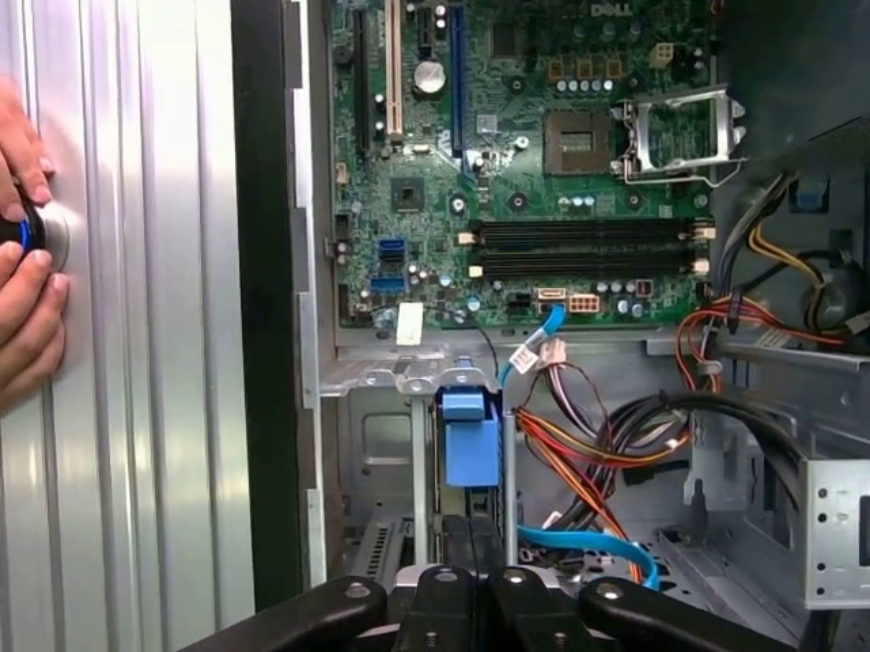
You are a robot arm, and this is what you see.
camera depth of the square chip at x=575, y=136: 0.348 metres
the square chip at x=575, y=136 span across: 0.041 metres
